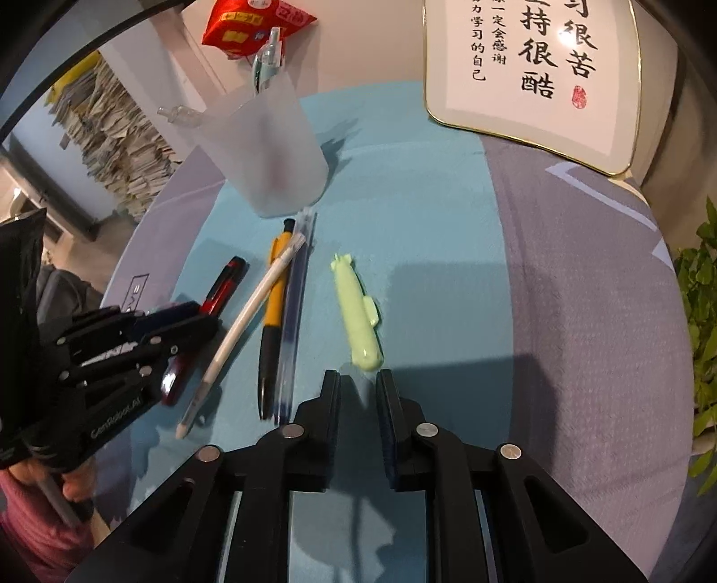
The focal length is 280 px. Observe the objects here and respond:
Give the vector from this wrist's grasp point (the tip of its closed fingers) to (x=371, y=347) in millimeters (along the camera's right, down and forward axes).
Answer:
(6, -17, 0)

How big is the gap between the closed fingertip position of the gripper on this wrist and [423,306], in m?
0.050

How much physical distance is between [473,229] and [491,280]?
3.5 centimetres

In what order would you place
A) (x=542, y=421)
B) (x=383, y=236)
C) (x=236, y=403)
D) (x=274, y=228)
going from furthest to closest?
(x=274, y=228), (x=383, y=236), (x=236, y=403), (x=542, y=421)

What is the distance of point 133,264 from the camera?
251mm

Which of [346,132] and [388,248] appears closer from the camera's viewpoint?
[388,248]

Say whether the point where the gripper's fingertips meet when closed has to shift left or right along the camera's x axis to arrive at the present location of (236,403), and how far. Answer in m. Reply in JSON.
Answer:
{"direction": "left", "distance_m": 0.071}

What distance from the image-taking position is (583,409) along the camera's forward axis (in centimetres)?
9.3

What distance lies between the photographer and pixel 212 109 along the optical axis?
14.2cm

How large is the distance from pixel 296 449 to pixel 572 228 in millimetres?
191

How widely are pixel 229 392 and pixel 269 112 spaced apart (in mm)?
168

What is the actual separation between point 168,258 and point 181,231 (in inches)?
1.34

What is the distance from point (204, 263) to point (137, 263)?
0.456 feet

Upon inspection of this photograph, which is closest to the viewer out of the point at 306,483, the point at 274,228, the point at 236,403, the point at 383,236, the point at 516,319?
the point at 306,483

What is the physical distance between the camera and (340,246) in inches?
6.72

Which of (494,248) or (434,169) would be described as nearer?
(494,248)

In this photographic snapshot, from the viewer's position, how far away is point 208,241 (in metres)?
0.216

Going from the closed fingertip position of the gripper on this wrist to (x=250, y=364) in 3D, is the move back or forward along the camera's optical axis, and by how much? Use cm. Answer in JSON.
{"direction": "forward", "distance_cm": 2.2}

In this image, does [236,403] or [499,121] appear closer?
[236,403]

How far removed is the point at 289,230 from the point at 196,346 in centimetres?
9.9

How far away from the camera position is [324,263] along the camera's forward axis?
168 mm

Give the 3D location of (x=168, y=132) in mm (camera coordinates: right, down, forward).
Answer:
(-537, -493, 533)

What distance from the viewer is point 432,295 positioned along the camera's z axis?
141mm

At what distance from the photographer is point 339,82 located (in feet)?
1.464

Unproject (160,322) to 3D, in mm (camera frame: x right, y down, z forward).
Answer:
(-127, 10, 147)

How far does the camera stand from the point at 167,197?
0.292 meters

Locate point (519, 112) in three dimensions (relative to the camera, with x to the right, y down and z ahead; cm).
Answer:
(13.2, -15.7, 15.4)
